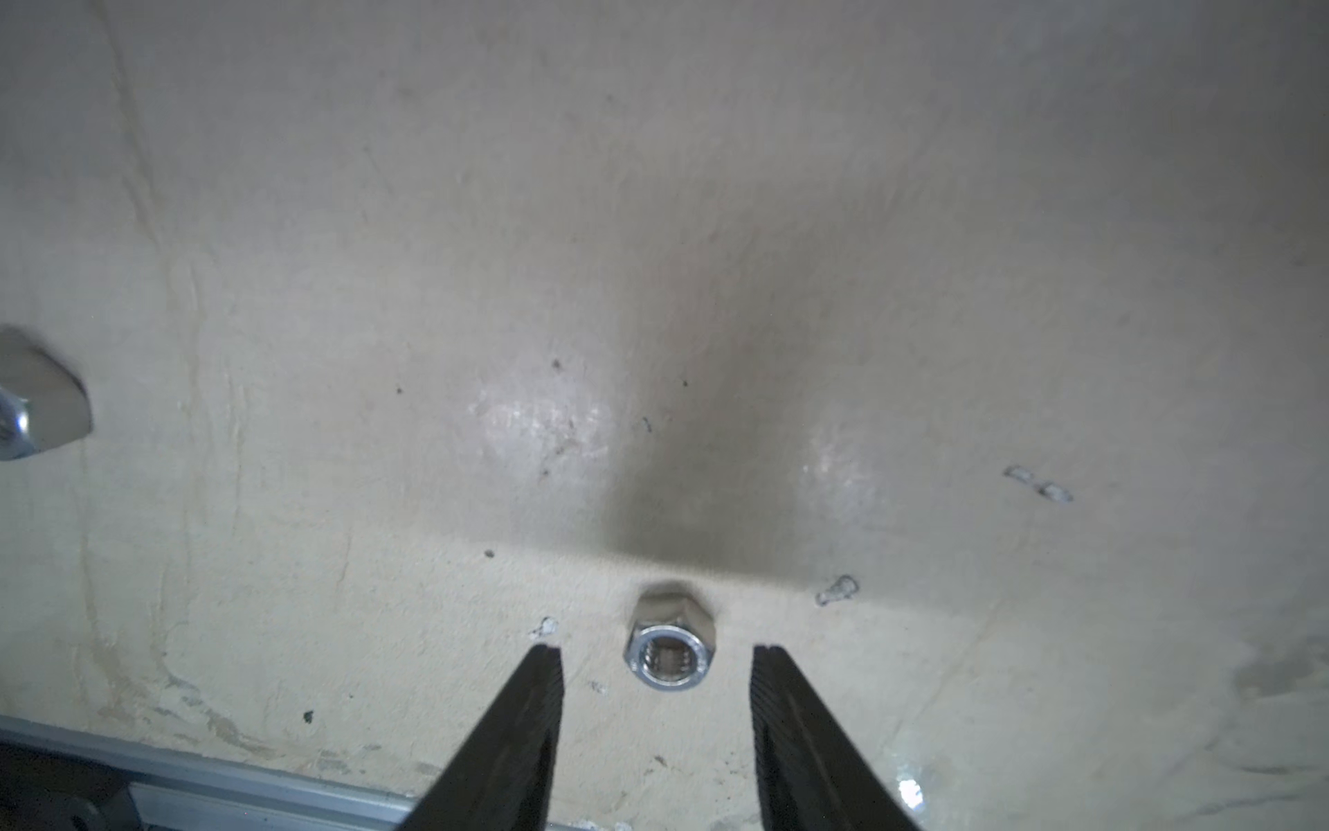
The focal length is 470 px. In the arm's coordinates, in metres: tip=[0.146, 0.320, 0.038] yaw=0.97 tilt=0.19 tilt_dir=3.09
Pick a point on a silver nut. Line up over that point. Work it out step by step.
Silver nut: pixel (671, 642)
Where the gripper would land: (670, 583)
Gap right in the image ≈ 0.001 m
Gap up in the image ≈ -0.014 m
Image right, in the arm's axes = (cos(yaw), sin(yaw)) = (cos(0.97), sin(0.97)) = (0.565, 0.825)
Image up, in the arm's axes = (-sin(yaw), cos(yaw)) = (-0.825, 0.565)
Move = gap right * image right + gap up * image up = 0.001 * (0.565, 0.825) + (-0.014) * (-0.825, 0.565) = (0.012, -0.007) m
Goal = tip + move = (0.146, 0.320) + (0.012, -0.007) = (0.158, 0.313) m
Distance to move = sqrt(0.012^2 + (-0.007)^2) = 0.014 m
Already lined up (within 0.02 m)? 0.014 < 0.02, so yes
